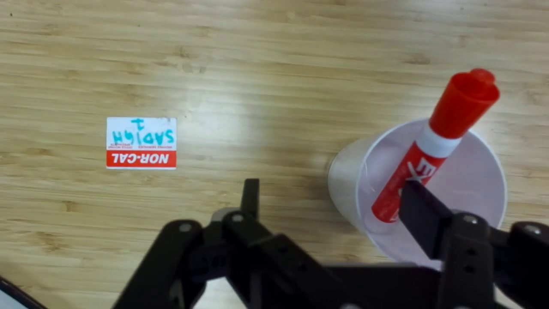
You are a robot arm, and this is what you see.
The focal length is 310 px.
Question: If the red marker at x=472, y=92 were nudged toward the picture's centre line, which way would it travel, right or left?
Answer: left

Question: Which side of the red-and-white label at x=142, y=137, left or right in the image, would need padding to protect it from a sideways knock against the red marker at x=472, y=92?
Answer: right

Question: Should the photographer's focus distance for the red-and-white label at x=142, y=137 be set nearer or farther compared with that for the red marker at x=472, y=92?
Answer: farther

